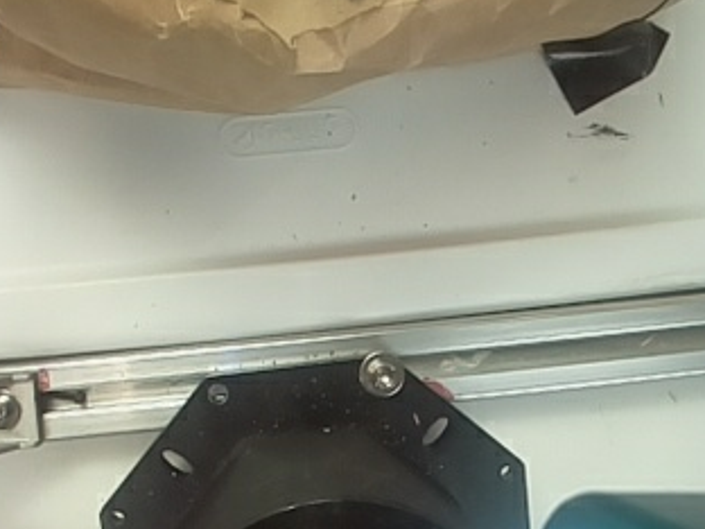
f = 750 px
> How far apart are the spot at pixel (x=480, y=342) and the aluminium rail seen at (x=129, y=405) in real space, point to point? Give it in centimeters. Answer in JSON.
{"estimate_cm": 12.7}
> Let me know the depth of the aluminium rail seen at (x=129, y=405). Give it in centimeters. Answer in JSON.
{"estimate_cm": 25.9}
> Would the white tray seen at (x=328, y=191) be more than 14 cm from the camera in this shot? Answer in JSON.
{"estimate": true}
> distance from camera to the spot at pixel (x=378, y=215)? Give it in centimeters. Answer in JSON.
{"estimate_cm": 27.4}
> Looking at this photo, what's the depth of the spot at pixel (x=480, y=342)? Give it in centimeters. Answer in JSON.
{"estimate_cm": 27.5}
